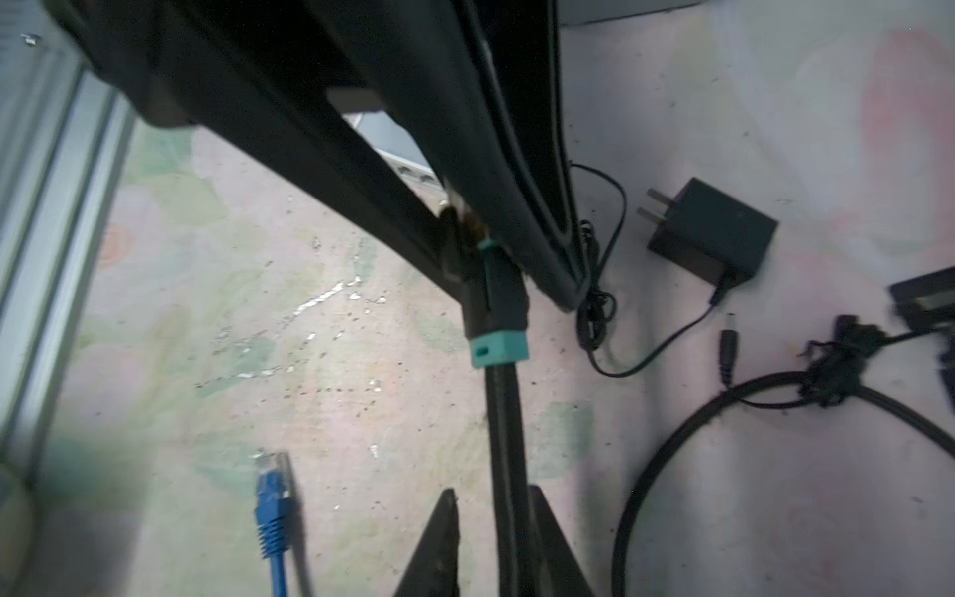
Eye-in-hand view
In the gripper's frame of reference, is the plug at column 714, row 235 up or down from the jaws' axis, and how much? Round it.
Up by 0.04m

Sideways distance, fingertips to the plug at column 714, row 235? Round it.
Right by 0.12m

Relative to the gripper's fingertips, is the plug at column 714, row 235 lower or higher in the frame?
Higher

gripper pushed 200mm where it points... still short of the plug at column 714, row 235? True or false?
False

